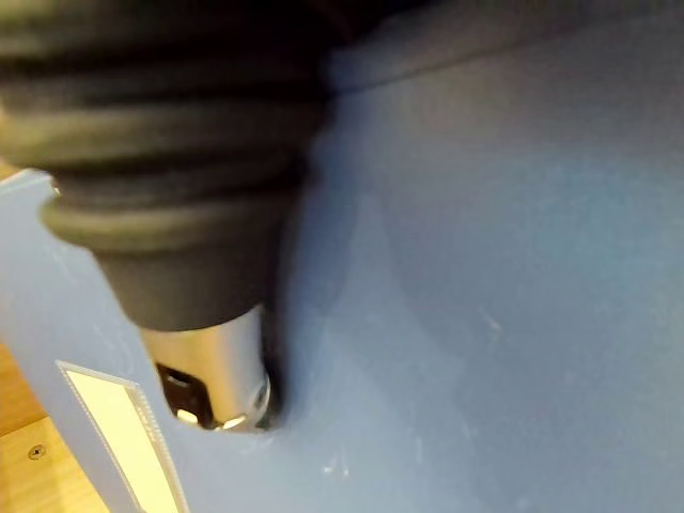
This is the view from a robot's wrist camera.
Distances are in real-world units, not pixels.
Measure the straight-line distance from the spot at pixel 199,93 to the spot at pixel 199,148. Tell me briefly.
approx 1.1 cm
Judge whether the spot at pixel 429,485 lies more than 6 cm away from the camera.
Yep
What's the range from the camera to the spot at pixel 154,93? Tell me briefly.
Its depth is about 6.9 cm.
